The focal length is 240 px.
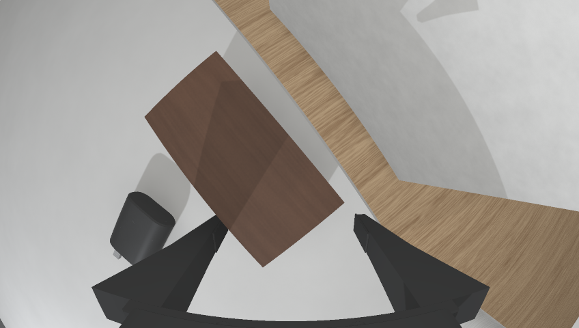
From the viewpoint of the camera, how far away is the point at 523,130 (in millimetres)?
295

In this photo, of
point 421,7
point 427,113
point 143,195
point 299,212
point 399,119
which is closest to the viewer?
point 299,212

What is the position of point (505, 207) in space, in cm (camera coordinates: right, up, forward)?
(138.0, -27.7, 110.1)

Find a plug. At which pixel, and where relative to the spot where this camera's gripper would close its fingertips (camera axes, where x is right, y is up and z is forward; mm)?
(140, 228), offset (-102, -9, 2)

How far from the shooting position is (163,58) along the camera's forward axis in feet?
0.54

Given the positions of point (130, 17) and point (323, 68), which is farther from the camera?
point (323, 68)

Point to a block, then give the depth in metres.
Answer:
[242,160], 0.105 metres

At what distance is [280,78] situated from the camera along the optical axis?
3.562ft

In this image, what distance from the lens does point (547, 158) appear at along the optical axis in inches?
10.20

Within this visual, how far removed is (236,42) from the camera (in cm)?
16.5

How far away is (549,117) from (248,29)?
1.22m

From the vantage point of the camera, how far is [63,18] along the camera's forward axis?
0.16 m

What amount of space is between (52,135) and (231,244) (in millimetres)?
220

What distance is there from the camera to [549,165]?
259mm

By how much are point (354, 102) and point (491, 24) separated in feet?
2.54

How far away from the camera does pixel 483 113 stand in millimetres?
381

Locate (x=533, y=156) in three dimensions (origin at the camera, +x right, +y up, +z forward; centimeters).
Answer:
(46.3, 1.4, 29.4)

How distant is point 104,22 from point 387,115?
2.740 feet

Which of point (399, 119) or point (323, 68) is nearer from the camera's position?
point (399, 119)
